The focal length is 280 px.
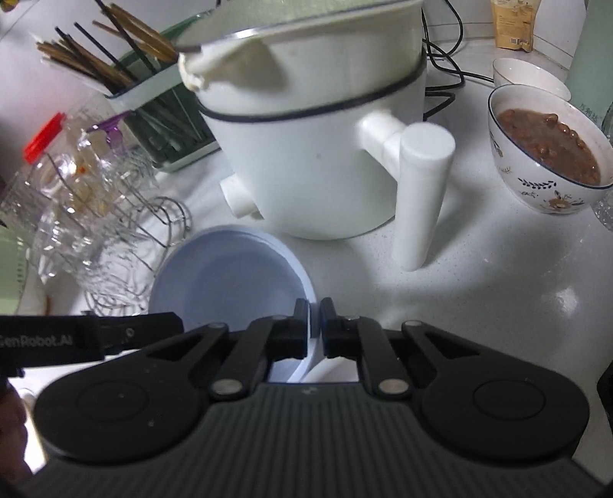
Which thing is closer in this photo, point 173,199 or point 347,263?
point 347,263

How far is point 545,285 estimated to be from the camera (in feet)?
0.581

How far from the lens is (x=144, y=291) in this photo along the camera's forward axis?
247 millimetres

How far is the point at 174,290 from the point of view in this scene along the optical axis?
170 mm

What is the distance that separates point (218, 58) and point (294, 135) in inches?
2.29

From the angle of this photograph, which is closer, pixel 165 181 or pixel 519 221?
pixel 519 221

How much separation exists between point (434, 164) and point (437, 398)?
0.090 meters

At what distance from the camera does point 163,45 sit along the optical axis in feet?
0.729

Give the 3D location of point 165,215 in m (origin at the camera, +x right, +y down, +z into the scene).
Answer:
(-0.171, -0.022, 0.304)

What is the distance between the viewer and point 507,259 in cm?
19.9

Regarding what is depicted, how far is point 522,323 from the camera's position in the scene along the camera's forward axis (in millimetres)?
168

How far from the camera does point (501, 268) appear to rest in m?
0.197

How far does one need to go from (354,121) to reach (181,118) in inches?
10.34

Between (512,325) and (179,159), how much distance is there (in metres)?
0.412

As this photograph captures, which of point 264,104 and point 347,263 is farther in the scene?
point 347,263

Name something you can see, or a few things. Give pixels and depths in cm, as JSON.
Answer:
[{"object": "white cooker", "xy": [318, 153], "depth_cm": 15.6}, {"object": "white counter", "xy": [498, 268], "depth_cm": 19.7}]

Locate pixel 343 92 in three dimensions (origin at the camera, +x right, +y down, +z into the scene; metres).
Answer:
(0.016, -0.070, 0.127)

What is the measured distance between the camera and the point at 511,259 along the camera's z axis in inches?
7.79
